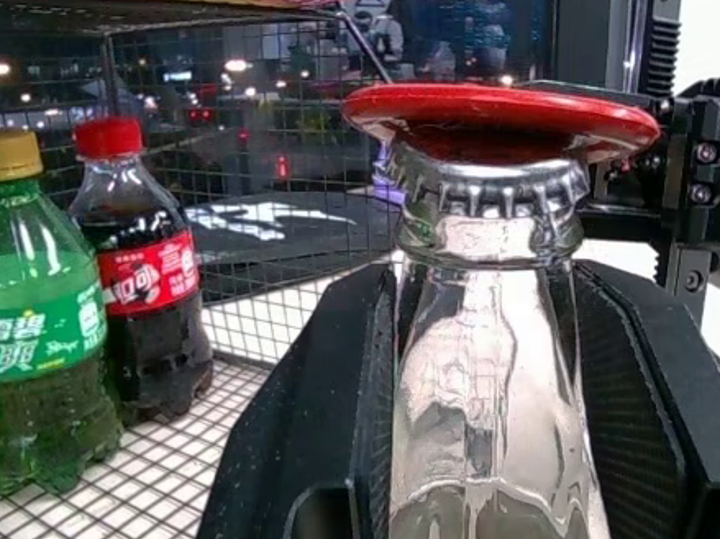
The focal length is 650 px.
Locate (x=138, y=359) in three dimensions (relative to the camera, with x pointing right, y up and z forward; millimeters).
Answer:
(-112, -46, 346)

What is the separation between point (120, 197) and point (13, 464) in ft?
0.42

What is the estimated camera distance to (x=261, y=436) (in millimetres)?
66

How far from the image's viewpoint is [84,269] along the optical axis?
0.29m

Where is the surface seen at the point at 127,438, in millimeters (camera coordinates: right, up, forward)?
(-119, -87, 352)

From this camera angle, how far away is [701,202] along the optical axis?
13.5 cm

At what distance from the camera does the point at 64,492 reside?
31.4cm

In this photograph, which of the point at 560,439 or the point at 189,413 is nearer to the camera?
the point at 560,439

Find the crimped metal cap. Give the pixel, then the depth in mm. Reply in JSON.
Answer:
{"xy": [487, 185], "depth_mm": 79}

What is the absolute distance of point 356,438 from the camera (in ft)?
0.21

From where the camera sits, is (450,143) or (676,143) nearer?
(450,143)

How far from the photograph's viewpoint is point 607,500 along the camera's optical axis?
0.08 metres

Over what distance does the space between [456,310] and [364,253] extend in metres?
0.50

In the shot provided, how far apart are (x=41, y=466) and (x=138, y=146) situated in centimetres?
15.5

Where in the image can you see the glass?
[487, 385]

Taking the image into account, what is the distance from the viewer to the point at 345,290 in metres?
0.09

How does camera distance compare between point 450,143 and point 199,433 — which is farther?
point 199,433

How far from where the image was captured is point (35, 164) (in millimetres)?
281

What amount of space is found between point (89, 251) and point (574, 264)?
0.26 meters
